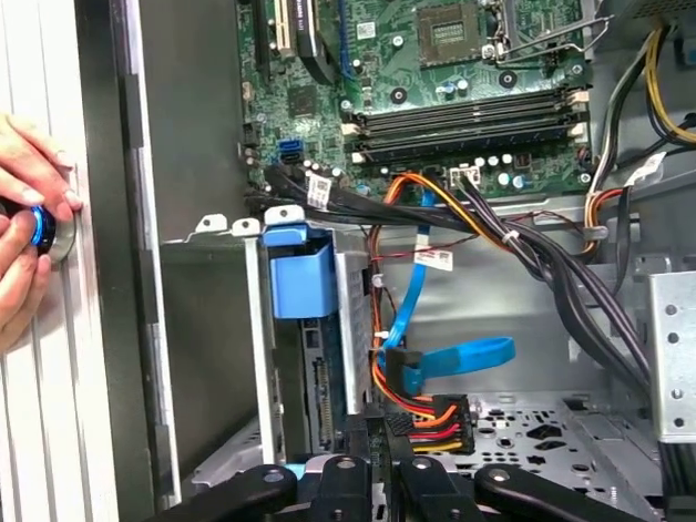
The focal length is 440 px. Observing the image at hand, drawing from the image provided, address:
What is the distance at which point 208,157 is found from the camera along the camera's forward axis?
0.902ft

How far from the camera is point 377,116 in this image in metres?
0.312

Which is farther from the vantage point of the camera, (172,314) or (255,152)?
(255,152)

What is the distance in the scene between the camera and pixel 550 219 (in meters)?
0.303

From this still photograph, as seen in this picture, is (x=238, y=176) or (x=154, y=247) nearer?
(x=154, y=247)

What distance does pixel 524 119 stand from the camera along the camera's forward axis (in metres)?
0.295

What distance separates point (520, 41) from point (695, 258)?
0.187 m

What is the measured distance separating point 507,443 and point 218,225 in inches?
8.11

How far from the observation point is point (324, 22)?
26.9 cm

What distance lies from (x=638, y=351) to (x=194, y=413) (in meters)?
0.220

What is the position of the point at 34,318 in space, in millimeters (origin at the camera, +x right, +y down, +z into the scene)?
(-294, 54, 408)

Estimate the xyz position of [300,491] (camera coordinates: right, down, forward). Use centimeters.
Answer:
(-1.2, 5.7, 10.7)

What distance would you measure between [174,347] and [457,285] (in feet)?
0.660

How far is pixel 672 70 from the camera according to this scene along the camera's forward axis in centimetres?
28.9

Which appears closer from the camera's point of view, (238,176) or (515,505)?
(515,505)

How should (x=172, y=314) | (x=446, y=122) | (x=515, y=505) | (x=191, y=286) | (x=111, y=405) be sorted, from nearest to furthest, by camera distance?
(x=515, y=505), (x=111, y=405), (x=172, y=314), (x=191, y=286), (x=446, y=122)

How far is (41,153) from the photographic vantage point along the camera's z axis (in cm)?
38.9

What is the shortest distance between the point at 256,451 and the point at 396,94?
9.89 inches

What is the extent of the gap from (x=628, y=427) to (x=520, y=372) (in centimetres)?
7.4

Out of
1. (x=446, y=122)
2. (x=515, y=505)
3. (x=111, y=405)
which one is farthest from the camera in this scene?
(x=446, y=122)

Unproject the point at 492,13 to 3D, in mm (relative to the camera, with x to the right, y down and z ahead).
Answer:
(100, -172, 304)

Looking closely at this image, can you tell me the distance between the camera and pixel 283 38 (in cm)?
32.0

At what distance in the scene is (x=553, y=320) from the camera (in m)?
0.314
